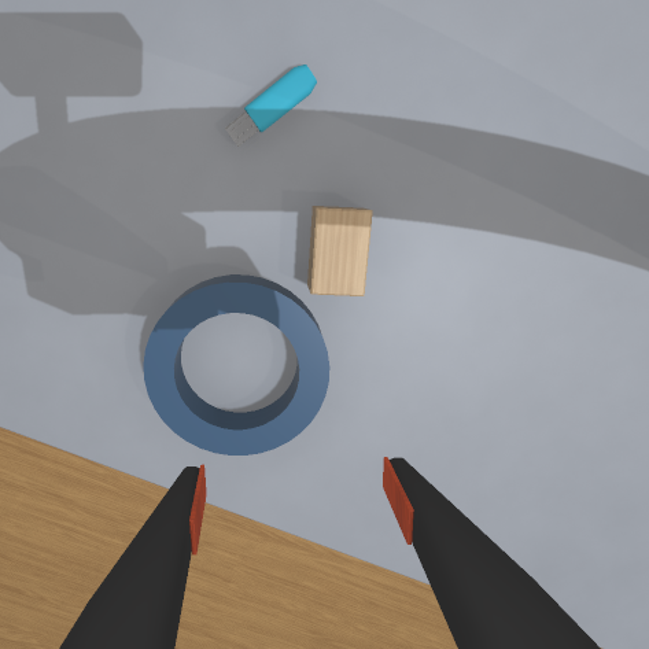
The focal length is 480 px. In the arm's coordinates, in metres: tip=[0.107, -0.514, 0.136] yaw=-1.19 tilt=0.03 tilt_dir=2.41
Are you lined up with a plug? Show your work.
Plug: pixel (272, 103)
Spot straight below the gripper: (283, 338)
Offset right in the picture ≈ -0.004 m
Offset up in the picture ≈ 0.138 m
Picture right, in the arm's axes = (cos(yaw), sin(yaw)) = (cos(-1.19), sin(-1.19)) = (0.372, -0.928)
Picture up, in the arm's axes = (-sin(yaw), cos(yaw)) = (0.928, 0.372)
Move = offset right * picture right + offset up * picture up = -0.004 * (0.372, -0.928) + 0.138 * (0.928, 0.372) = (0.127, 0.055) m
Target = tip + move = (0.107, -0.514) + (0.127, 0.055) = (0.234, -0.459) m
Length of the move = sqrt(0.127^2 + 0.055^2) = 0.138 m
Lined up (within 0.02 m)? 0.138 >= 0.02, so no
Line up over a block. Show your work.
Block: pixel (339, 250)
Spot straight below the gripper: (283, 338)
Offset right in the picture ≈ 0.031 m
Offset up in the picture ≈ 0.060 m
Picture right, in the arm's axes = (cos(yaw), sin(yaw)) = (cos(-1.19), sin(-1.19)) = (0.372, -0.928)
Picture up, in the arm's axes = (-sin(yaw), cos(yaw)) = (0.928, 0.372)
Move = offset right * picture right + offset up * picture up = 0.031 * (0.372, -0.928) + 0.060 * (0.928, 0.372) = (0.067, -0.006) m
Target = tip + move = (0.107, -0.514) + (0.067, -0.006) = (0.174, -0.520) m
Length of the move = sqrt(0.067^2 + (-0.006)^2) = 0.067 m
Already lined up (within 0.02 m)? 0.067 >= 0.02, so no
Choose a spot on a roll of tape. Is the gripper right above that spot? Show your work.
Roll of tape: pixel (236, 424)
Spot straight below the gripper: (283, 338)
Offset right in the picture ≈ -0.031 m
Offset up in the picture ≈ -0.051 m
Picture right, in the arm's axes = (cos(yaw), sin(yaw)) = (cos(-1.19), sin(-1.19)) = (0.372, -0.928)
Picture up, in the arm's axes = (-sin(yaw), cos(yaw)) = (0.928, 0.372)
Move = offset right * picture right + offset up * picture up = -0.031 * (0.372, -0.928) + (-0.051) * (0.928, 0.372) = (-0.059, 0.010) m
Target = tip + move = (0.107, -0.514) + (-0.059, 0.010) = (0.048, -0.504) m
Length of the move = sqrt((-0.059)^2 + 0.010^2) = 0.060 m
Lined up (within 0.02 m)? 0.060 >= 0.02, so no
